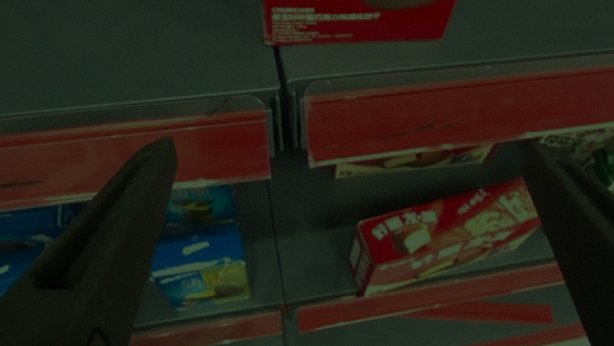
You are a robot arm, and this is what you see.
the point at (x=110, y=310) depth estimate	0.085m
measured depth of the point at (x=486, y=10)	0.265m
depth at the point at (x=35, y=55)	0.239m
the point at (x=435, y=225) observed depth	0.554m
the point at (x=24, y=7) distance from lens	0.256m
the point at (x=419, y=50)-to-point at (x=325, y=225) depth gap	0.421m
